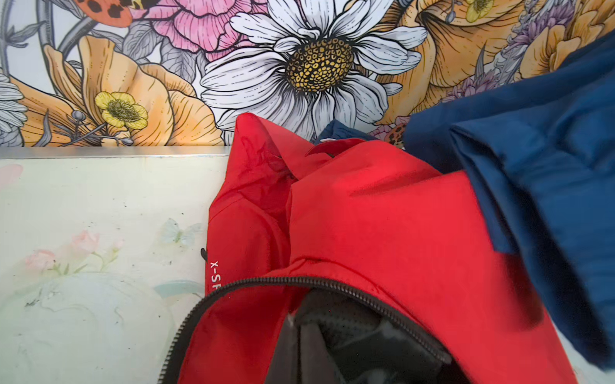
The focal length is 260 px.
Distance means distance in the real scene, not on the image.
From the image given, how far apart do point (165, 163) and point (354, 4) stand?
1.083ft

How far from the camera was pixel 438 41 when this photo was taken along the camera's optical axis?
40.8 cm

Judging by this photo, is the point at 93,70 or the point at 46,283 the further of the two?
the point at 93,70

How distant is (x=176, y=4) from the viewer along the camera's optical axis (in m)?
0.287

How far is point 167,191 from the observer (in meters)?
0.339

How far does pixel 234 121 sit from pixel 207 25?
0.441 feet

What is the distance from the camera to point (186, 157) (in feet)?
1.259

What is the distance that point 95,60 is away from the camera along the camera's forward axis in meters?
0.306

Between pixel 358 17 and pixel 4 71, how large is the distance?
17.20 inches

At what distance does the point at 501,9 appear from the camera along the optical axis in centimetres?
39.9

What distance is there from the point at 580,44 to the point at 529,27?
154 mm

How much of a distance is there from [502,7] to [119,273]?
2.017ft

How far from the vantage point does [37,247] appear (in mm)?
262

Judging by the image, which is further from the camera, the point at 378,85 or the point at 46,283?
the point at 378,85

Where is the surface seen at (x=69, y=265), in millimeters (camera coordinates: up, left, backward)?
(-70, 242, -258)

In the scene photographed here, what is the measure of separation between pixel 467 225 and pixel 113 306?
0.985ft

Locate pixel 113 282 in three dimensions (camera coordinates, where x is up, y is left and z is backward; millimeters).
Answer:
(-85, 196, -258)

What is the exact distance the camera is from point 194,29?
1.014 feet

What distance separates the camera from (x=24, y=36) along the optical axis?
27.1cm

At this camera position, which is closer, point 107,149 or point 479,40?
point 107,149

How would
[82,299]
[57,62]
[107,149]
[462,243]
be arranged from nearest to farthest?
[462,243] → [82,299] → [57,62] → [107,149]

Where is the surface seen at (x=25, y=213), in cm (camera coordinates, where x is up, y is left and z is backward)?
(-2.2, 31.4, -28.1)

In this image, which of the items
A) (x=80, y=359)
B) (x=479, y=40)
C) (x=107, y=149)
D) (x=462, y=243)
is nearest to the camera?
(x=462, y=243)
